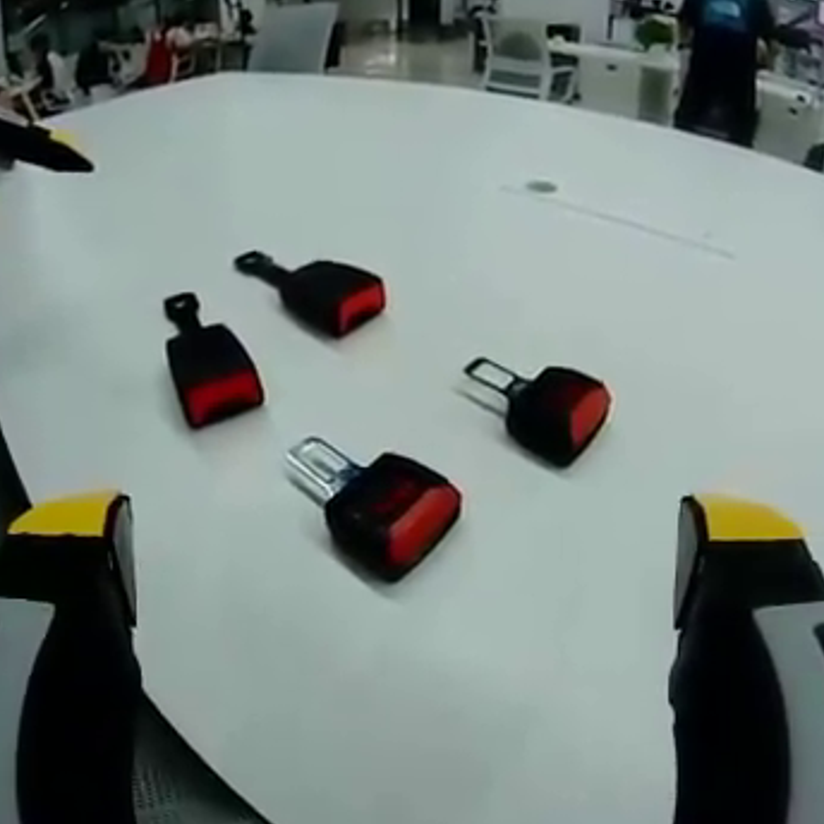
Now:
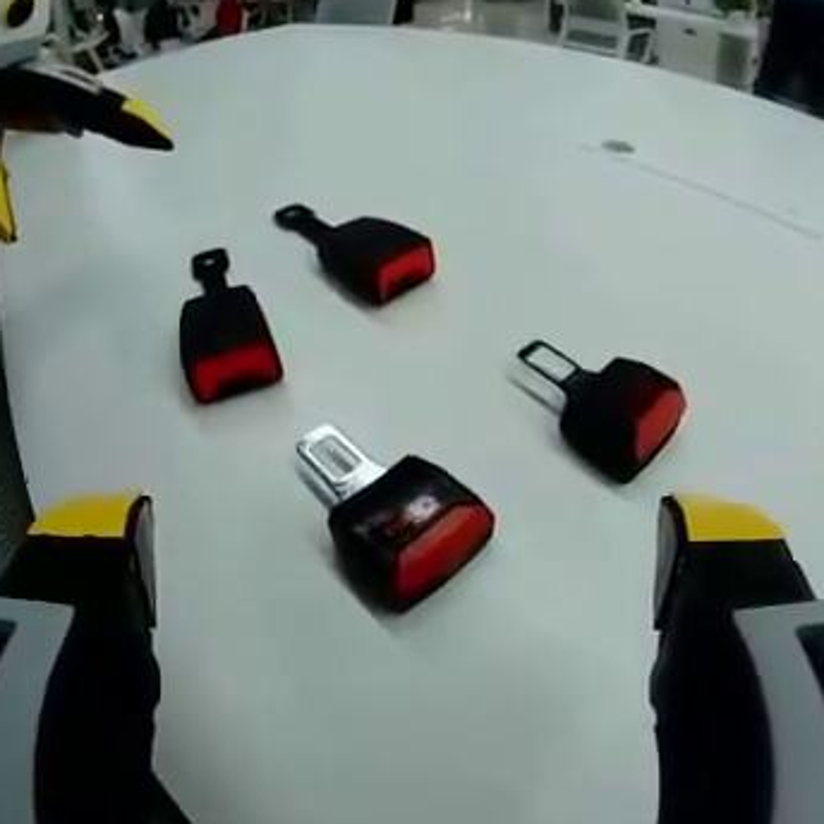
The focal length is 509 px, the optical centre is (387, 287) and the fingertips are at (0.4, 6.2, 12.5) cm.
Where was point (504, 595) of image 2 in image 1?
[474, 561]
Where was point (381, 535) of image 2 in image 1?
[374, 516]
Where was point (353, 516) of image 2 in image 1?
[346, 505]
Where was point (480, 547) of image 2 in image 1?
[453, 522]
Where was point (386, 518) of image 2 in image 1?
[377, 502]
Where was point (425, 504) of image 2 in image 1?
[406, 489]
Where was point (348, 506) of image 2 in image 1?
[339, 499]
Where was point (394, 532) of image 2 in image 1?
[384, 513]
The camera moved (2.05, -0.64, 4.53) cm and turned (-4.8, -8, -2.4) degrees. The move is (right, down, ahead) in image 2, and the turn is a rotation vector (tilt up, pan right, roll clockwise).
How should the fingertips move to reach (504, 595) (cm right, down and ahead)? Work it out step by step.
Same point in image 1: (474, 561)
Lens distortion: too large to triangulate
Estimated depth ≈ 16.2 cm
Right of the camera ≈ 4.4 cm
Down from the camera ≈ 11.5 cm
From the fingertips = (right, down, depth) − fingertips = (4.4, 11.5, 16.2) − (0.4, 6.2, 12.5) = (4.0, 5.3, 3.7) cm
Would closing now pinch that exact spot? no
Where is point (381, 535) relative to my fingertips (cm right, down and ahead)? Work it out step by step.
Same point in image 1: (374, 516)
Lens distortion: large, but it has little effect on this depth
With the camera's turn undone = (374, 516) rotated by (4.8, 8, 2.4) degrees = (436, 468)
Shift in y = 468 − 535 = -67 px
Pixels from centre = 468 − 287 = 181 px
Depth = (focal length × move down − pixels from centre × move ahead) / shift = (509 × (-0.64) − 181 × 4.53) / (-67) = (-325.76 − 819.93) / (-67) = -1145.69 / (-67) = 17.1 cm
Right of the camera ≈ -0.2 cm
Down from the camera ≈ 9.0 cm
From the fingertips = (right, down, depth) − fingertips = (-0.2, 9.0, 17.1) − (0.4, 6.2, 12.5) = (-0.6, 2.8, 4.6) cm
Would closing now pinch that exact spot? no
